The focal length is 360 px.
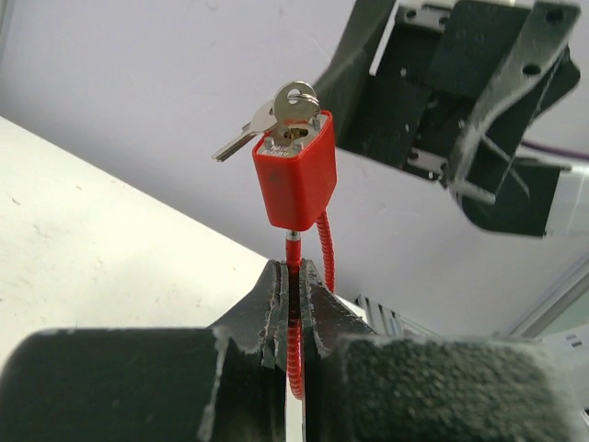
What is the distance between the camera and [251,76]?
54.3 centimetres

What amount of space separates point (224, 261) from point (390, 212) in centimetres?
28.9

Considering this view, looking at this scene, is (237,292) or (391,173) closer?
(237,292)

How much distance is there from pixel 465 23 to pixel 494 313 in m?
0.628

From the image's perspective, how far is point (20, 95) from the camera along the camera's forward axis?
1.881ft

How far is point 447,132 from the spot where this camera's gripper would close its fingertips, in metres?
0.135

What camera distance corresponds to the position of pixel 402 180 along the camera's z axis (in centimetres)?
59.0

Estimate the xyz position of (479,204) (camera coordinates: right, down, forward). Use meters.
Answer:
(0.140, -0.015, 0.272)

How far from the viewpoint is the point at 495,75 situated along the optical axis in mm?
172

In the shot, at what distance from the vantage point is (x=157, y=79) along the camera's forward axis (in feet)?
1.814

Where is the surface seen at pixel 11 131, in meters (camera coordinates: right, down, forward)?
(-0.410, -0.135, 0.516)

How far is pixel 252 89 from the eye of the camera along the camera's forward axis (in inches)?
21.66

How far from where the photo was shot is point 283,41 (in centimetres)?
52.2

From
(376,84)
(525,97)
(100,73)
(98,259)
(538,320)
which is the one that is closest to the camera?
(525,97)

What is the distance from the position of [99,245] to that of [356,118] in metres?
0.343

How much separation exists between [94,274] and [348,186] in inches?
15.42

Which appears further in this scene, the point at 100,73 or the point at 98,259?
the point at 100,73

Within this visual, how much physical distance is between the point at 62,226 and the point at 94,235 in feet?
0.113

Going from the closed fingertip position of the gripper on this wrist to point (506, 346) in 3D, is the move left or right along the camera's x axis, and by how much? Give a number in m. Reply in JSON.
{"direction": "right", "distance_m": 0.020}

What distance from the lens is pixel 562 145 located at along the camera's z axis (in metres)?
0.541

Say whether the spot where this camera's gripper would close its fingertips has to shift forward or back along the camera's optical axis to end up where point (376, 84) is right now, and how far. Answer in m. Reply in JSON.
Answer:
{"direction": "forward", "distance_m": 0.070}

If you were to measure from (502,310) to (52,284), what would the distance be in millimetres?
718

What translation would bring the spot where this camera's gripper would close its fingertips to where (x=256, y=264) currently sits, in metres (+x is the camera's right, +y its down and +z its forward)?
(-0.061, 0.045, 0.417)

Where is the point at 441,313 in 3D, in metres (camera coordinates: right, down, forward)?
(0.281, 0.171, 0.690)

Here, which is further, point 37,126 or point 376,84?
point 37,126

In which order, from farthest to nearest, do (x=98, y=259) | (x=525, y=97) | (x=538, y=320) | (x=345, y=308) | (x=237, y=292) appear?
(x=538, y=320) > (x=237, y=292) > (x=98, y=259) > (x=525, y=97) > (x=345, y=308)

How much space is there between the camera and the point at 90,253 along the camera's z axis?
40.1cm
